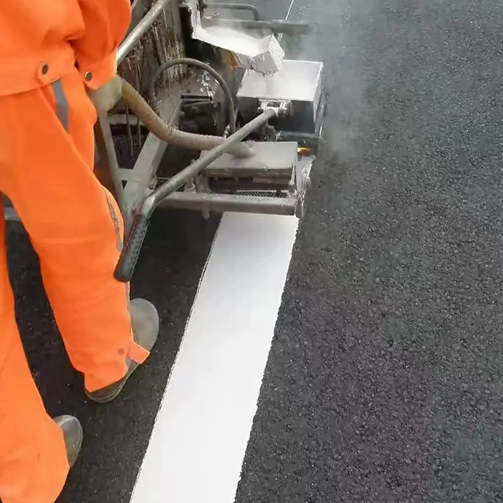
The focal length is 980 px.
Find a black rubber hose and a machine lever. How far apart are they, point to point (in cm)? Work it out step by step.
Black rubber hose: at (210, 71), depth: about 224.0 cm
Machine lever: at (131, 248), depth: about 179.7 cm
Gap across the image: about 42.2 cm
Depth gap = 224.0 - 179.7 = 44.3 cm
Straight-line distance = sqrt(gap across the image^2 + depth gap^2) = sqrt(42.2^2 + 44.3^2) = 61.2 cm
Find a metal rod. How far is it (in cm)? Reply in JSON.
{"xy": [231, 203], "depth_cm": 227.1}
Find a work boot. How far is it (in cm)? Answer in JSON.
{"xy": [142, 337], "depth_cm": 216.6}
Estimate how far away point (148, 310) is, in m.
2.21
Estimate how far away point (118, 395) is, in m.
2.12
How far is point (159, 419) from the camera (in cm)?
208.9
